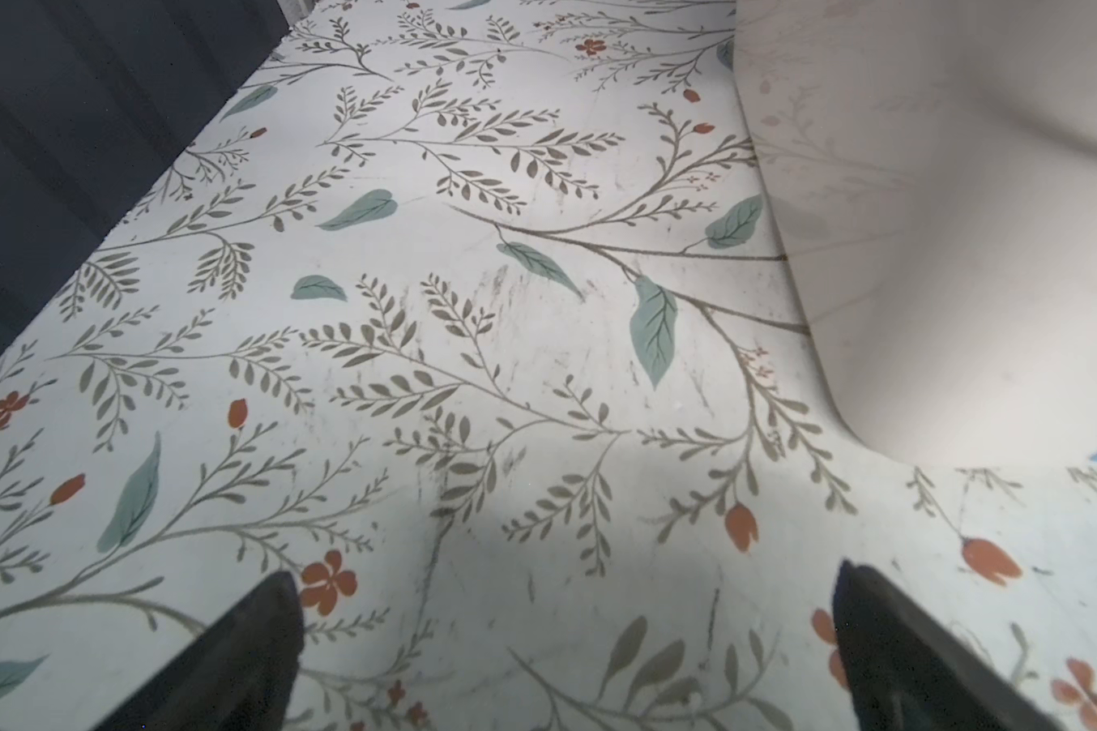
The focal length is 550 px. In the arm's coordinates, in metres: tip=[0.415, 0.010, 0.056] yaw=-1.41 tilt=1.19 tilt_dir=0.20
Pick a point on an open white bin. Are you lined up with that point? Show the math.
Open white bin: at (1054, 139)
Going straight down, the gripper lands at: (583, 654)
Gap right in the picture ≈ 0.068 m
Gap up in the picture ≈ 0.034 m
Picture right, in the arm's axes = (cos(yaw), sin(yaw)) = (cos(-1.41), sin(-1.41)) = (0.160, -0.987)
Picture up, in the arm's axes = (-sin(yaw), cos(yaw)) = (0.987, 0.160)
Move = gap right × picture right + gap up × picture up = 0.068 × (0.160, -0.987) + 0.034 × (0.987, 0.160) = (0.044, -0.062) m
New position = tip + move = (0.415, 0.010) + (0.044, -0.062) = (0.459, -0.052) m
Distance to move = √(0.044² + (-0.062)²) = 0.076 m
Lined up (within 0.02 m)? 0.076 ≥ 0.02, so no
